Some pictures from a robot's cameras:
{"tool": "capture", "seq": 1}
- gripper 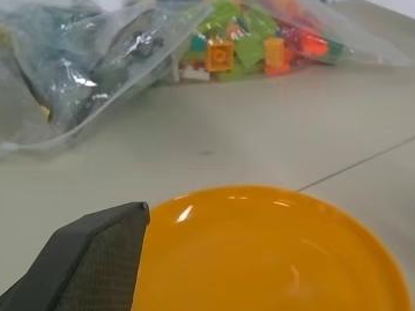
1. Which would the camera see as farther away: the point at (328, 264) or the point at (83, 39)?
The point at (83, 39)
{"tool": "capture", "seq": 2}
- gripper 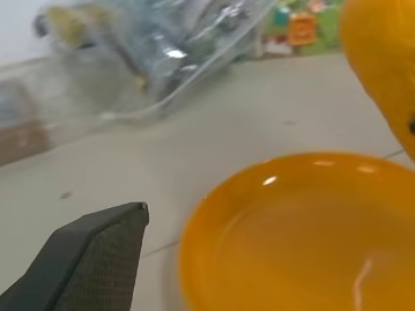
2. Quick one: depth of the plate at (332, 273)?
28.2 cm
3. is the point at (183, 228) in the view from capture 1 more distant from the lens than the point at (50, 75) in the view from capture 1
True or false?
False
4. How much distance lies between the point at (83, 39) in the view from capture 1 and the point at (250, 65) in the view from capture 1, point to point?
19.7 cm
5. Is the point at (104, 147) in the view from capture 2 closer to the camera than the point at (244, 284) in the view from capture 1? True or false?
False
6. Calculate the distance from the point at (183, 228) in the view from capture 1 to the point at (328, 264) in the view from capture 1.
11.1 cm
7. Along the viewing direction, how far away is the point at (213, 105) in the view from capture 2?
49.1 cm
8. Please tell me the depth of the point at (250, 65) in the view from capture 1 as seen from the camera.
56.9 cm
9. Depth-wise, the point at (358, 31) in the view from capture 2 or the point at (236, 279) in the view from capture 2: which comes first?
The point at (358, 31) in the view from capture 2
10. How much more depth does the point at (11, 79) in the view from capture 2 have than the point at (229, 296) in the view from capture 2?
29.0 cm
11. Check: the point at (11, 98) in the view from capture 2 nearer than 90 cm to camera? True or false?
True
